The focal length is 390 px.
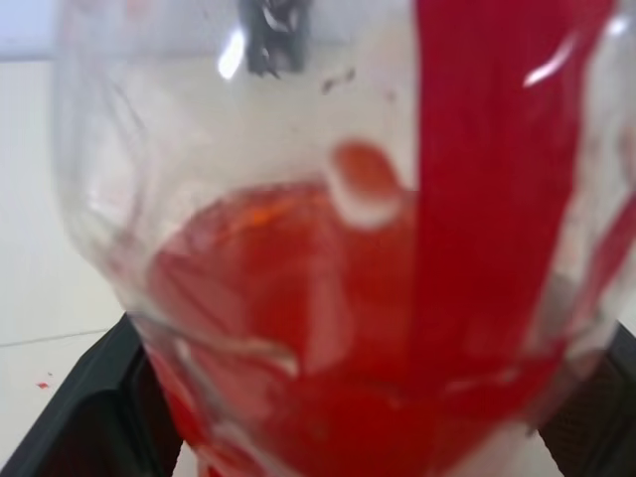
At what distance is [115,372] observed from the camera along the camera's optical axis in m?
0.063

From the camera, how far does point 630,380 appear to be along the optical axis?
6.1cm

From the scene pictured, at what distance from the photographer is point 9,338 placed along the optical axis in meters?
0.154

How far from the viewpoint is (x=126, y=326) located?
0.228 ft

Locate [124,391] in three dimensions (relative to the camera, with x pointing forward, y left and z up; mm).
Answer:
(62, 31, -24)

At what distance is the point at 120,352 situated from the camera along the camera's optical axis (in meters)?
0.065

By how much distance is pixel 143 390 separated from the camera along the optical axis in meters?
0.064

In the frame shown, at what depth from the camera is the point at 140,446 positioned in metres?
0.065

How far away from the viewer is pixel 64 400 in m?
0.058

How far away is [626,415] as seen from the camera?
0.199 ft
